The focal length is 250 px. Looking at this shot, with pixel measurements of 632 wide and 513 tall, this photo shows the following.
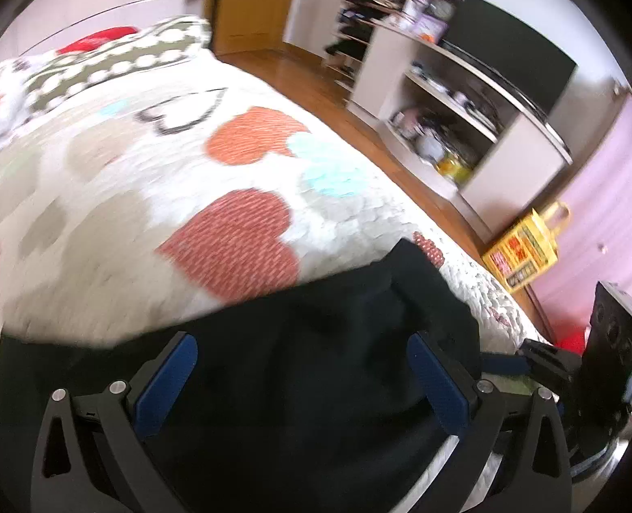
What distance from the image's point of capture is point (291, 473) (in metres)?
0.090

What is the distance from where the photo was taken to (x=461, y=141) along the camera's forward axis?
1.146 metres

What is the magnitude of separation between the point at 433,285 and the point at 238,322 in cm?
12.5

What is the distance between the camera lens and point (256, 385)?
11.2 centimetres

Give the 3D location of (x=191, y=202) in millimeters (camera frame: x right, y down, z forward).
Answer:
(-91, -40, 165)

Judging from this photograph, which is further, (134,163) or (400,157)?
(400,157)

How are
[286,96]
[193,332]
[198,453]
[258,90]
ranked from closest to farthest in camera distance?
1. [198,453]
2. [193,332]
3. [258,90]
4. [286,96]

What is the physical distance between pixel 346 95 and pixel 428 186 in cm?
101.7

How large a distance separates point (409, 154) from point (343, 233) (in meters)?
1.224

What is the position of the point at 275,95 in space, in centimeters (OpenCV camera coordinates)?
(-5.4, -22.7, 29.5)

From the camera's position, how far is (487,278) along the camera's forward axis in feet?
0.862

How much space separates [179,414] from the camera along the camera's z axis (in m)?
0.092

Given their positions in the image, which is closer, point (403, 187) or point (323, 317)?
point (323, 317)

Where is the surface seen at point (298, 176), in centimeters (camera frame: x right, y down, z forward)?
(-1.5, -6.8, 20.6)

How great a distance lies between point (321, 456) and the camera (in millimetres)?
98

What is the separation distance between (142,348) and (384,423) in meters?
0.141

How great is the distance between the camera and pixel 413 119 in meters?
1.185

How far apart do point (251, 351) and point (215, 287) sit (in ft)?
0.154

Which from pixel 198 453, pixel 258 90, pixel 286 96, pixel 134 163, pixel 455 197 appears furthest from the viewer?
pixel 286 96

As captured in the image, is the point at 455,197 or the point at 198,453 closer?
the point at 198,453

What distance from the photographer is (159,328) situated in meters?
0.120

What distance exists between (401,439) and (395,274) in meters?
0.102

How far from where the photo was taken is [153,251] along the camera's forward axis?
0.465 ft
